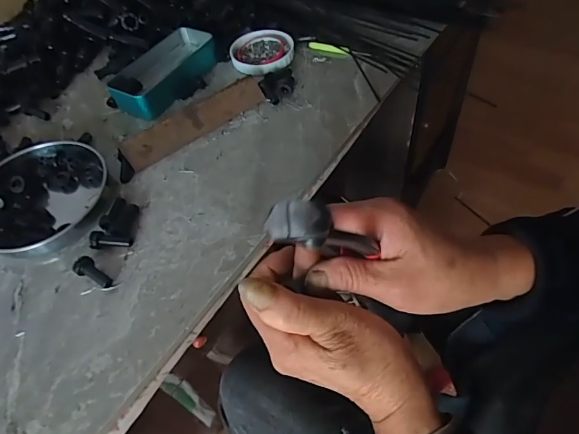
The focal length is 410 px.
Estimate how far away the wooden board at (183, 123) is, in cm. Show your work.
Endpoints: (122, 155), (260, 78)
Actual span: about 18.8 cm
Apparent span = sqrt((260 - 122)^2 + (155 - 78)^2) = 158 px
Distance = focal length * actual span / apparent span = 410 * 18.8 / 158 = 48.8 cm
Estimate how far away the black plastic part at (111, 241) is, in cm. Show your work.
Endpoints: (89, 239), (133, 239)
Actual span: about 4.3 cm
Apparent span = 133 - 89 = 44 px
Distance = focal length * actual span / apparent span = 410 * 4.3 / 44 = 40.1 cm
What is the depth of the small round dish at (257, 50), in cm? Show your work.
Endpoints: (229, 52), (294, 52)
Actual span: about 9.1 cm
Apparent span = 294 - 229 = 65 px
Distance = focal length * actual span / apparent span = 410 * 9.1 / 65 = 57.4 cm
